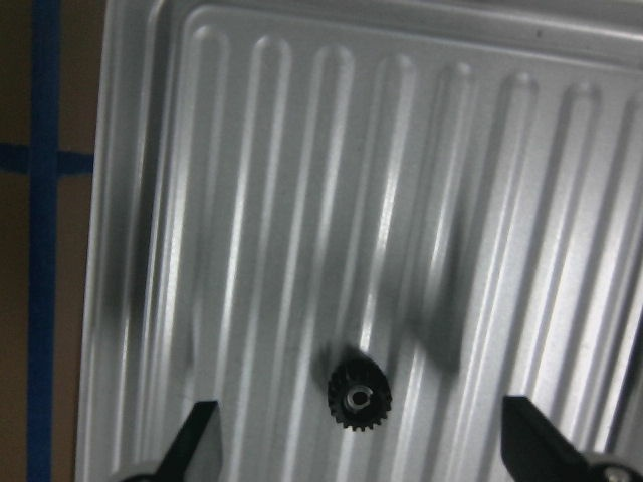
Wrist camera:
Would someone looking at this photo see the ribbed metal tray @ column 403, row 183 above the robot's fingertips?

Yes.

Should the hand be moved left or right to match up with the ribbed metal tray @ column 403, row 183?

I'd say right.

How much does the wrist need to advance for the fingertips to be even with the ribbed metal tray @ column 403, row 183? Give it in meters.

Approx. 0.006 metres.

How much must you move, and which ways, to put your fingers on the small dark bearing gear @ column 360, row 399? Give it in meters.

0.001 metres right, 0.004 metres up and 0.000 metres back from the fingertips.

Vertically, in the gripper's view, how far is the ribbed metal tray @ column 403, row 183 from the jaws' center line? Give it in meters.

Nudge it 0.077 metres up.

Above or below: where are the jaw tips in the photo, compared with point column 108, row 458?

The jaw tips appear above point column 108, row 458 in the photo.

